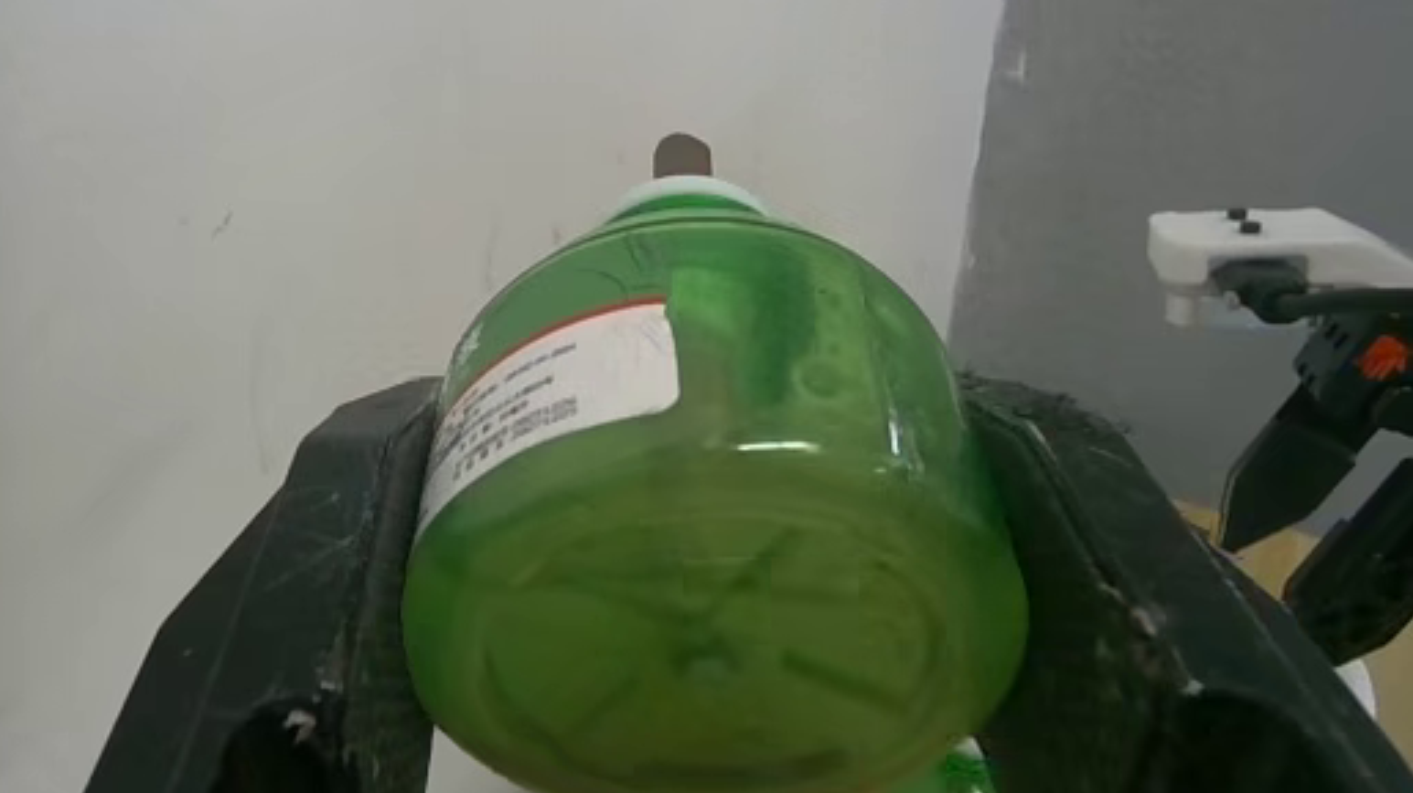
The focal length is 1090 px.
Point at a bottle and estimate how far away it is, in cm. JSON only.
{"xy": [714, 585], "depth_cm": 6.7}
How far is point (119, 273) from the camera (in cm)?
17.8
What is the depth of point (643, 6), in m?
0.305
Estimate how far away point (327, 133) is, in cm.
21.2
